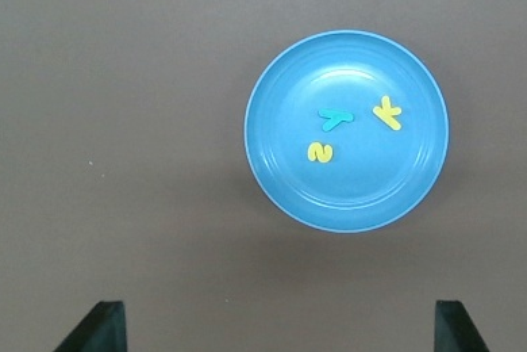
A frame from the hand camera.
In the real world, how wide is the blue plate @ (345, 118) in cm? Around 19.6 centimetres across.
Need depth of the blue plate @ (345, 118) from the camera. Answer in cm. Around 52.3 centimetres.
